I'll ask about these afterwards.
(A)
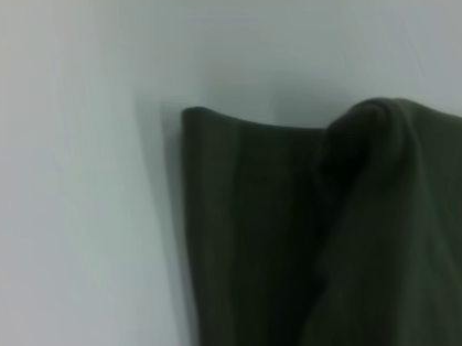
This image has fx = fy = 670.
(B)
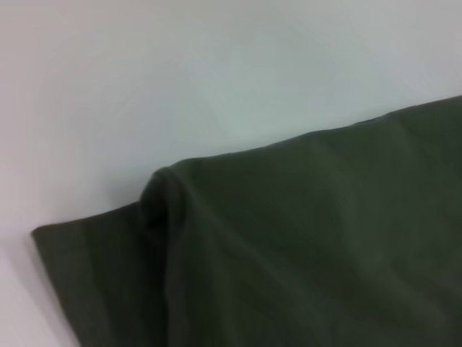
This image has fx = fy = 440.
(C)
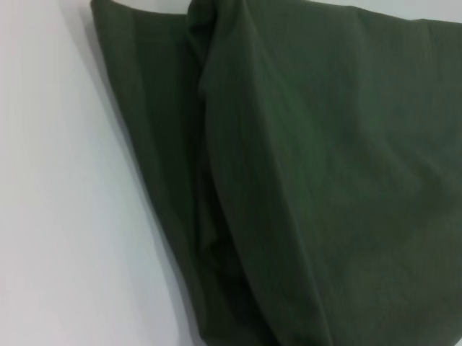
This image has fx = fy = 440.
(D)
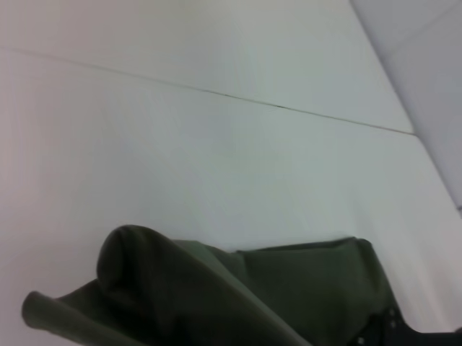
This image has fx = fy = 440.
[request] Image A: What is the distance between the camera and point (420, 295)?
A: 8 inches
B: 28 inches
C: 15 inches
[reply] A: 8 inches
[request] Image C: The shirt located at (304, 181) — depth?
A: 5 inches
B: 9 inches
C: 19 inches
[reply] B: 9 inches
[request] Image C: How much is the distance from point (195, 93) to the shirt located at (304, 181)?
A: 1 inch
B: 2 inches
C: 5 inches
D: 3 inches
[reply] D: 3 inches
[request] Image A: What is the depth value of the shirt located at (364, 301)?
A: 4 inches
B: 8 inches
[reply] B: 8 inches
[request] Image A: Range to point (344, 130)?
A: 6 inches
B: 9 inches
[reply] B: 9 inches
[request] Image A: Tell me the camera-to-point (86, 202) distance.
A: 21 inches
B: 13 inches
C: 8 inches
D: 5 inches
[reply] C: 8 inches
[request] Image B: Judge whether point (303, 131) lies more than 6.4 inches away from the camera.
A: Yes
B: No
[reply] A: Yes
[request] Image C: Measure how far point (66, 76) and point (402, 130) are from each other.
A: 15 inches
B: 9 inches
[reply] B: 9 inches
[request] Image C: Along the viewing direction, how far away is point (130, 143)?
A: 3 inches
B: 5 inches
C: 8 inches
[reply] C: 8 inches
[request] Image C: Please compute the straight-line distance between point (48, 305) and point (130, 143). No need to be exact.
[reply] 3 inches
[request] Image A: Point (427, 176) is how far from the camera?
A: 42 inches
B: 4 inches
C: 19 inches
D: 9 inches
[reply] D: 9 inches
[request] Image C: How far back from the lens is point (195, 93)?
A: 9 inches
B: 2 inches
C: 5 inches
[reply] A: 9 inches
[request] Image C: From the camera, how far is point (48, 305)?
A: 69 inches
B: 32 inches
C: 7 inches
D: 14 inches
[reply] C: 7 inches
